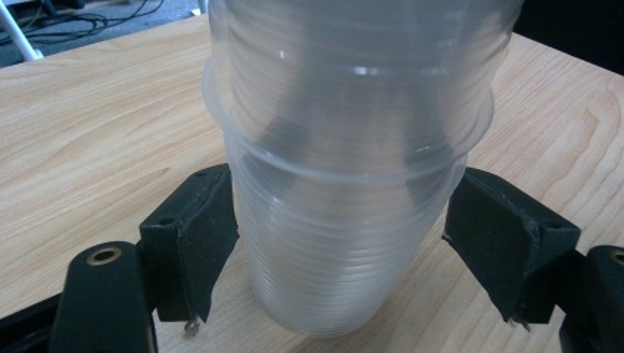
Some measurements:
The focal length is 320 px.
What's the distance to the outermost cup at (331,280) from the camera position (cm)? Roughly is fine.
11

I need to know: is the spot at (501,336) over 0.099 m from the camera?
Yes

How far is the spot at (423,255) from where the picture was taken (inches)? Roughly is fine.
7

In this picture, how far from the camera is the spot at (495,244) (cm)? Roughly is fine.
8

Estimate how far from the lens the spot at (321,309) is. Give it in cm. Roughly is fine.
12

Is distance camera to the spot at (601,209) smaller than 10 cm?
No

